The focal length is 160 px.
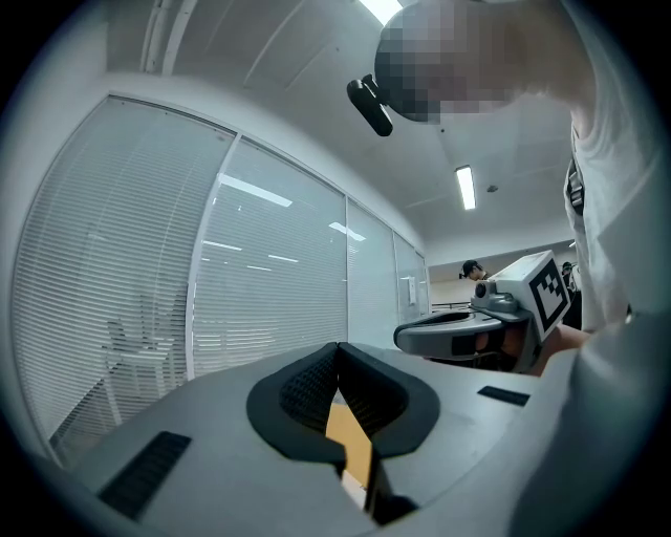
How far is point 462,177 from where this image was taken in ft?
5.816

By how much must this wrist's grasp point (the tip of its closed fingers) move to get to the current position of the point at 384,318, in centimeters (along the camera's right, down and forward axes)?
(59.5, 58.9, 176.0)

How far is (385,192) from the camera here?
257.6 centimetres

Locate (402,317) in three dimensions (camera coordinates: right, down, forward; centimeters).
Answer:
(102.1, 78.0, 227.3)

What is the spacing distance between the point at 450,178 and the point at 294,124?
322.9cm

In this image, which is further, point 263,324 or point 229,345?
point 263,324

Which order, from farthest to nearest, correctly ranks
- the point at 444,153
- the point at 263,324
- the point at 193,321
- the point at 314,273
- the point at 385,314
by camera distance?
the point at 444,153 > the point at 385,314 > the point at 314,273 > the point at 263,324 > the point at 193,321

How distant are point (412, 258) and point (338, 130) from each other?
103.81 inches

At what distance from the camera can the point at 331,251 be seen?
1371 millimetres

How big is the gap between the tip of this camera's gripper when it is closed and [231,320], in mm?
854

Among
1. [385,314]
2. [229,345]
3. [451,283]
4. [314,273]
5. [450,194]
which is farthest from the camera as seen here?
[451,283]

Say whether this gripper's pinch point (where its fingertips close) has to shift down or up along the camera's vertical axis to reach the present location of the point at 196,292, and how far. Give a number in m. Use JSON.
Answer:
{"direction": "down", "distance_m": 0.069}

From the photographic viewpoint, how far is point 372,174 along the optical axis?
234.6cm

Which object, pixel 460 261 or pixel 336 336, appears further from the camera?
pixel 460 261

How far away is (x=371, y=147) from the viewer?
2252 millimetres

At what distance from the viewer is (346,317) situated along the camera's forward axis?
1375 millimetres

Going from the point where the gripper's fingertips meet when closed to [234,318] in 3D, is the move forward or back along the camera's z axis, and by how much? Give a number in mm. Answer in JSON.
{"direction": "forward", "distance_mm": 622}

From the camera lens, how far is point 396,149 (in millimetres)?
2252

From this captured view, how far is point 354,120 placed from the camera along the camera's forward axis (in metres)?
1.766

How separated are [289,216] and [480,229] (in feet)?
15.172

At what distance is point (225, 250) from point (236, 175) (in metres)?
0.499

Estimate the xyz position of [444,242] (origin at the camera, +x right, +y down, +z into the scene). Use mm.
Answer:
(2887, -642, 3722)

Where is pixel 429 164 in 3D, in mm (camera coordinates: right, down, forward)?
(1787, -1967, 2452)

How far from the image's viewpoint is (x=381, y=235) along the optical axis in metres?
2.131

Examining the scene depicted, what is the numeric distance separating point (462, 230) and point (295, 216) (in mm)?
4378

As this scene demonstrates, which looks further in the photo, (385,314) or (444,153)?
(444,153)

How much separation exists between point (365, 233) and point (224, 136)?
1.616m
